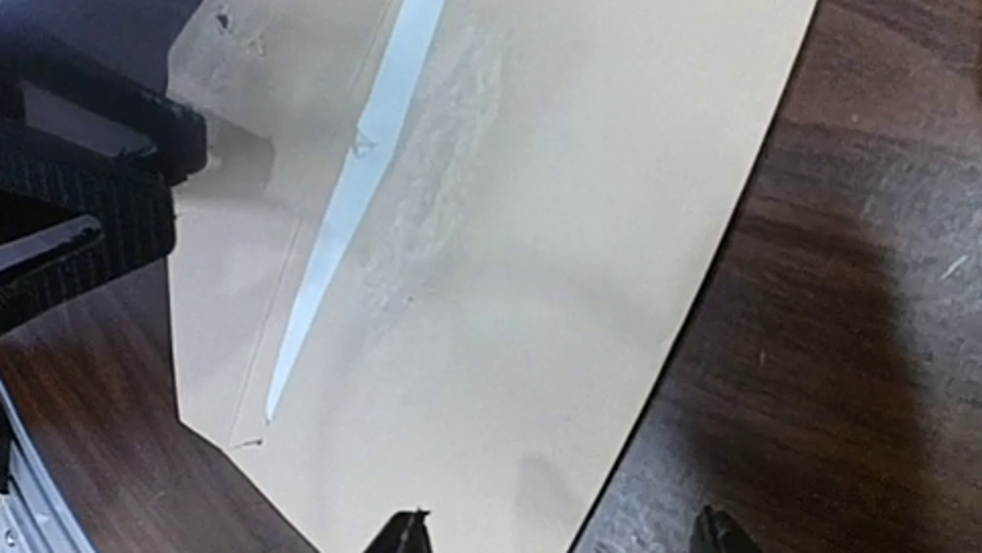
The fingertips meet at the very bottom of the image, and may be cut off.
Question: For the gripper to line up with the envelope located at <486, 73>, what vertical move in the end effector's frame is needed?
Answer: 45 millimetres up

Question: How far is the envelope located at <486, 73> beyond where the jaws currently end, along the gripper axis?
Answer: around 96 millimetres

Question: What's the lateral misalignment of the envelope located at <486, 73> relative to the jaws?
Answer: 17 millimetres to the left

